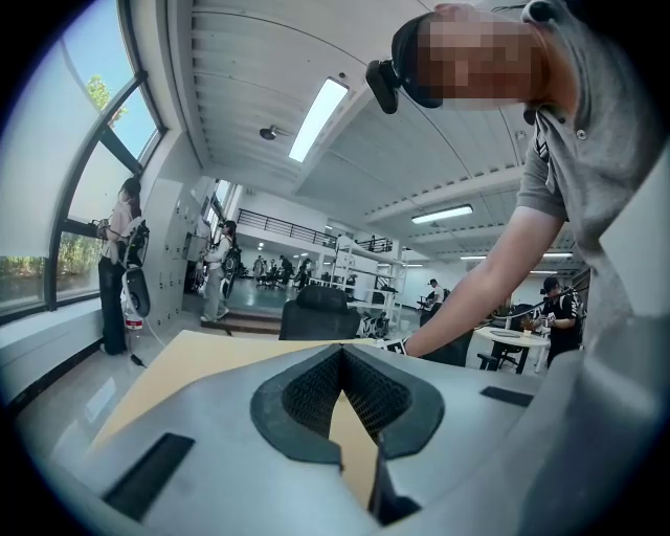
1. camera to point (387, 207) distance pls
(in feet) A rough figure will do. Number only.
11
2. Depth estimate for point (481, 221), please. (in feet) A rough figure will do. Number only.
9
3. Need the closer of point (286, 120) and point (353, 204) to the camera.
point (286, 120)
